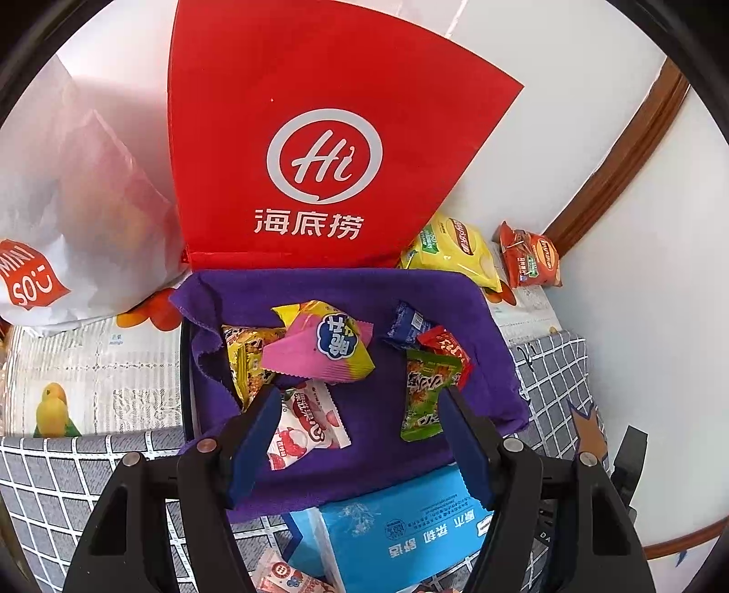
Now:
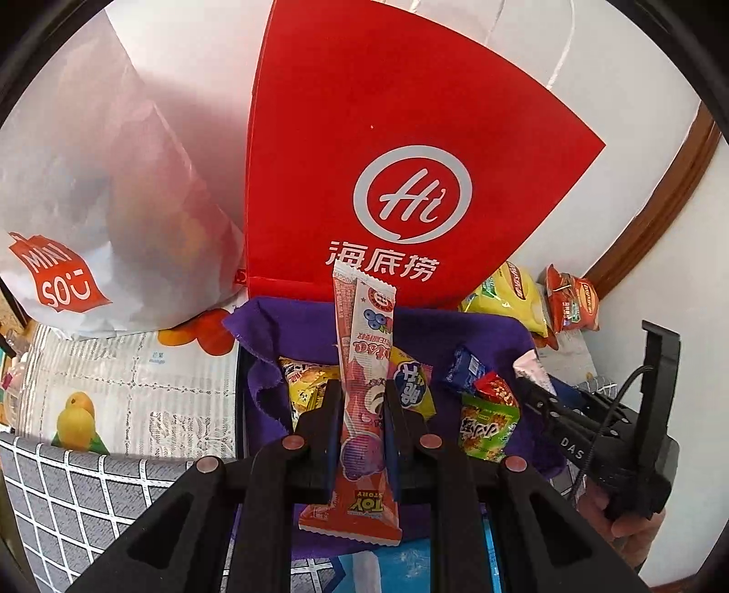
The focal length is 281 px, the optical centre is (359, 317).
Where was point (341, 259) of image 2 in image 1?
[267, 226]
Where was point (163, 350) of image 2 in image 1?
[121, 332]
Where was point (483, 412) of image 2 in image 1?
[427, 364]
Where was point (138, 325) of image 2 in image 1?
[96, 311]
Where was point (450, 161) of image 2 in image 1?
[353, 120]
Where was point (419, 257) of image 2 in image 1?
[343, 216]
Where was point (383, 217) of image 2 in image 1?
[298, 181]
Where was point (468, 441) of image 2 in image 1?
[414, 395]
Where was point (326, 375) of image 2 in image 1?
[258, 334]
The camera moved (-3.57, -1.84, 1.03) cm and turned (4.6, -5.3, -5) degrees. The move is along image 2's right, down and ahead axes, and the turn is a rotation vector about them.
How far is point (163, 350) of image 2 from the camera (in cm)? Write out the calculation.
Match in image 1: (121, 332)
Lens distortion: too large to triangulate
Depth: about 21.4 cm
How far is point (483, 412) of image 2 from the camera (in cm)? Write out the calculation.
Match in image 1: (427, 364)
Lens distortion: too large to triangulate
Depth: about 23.5 cm
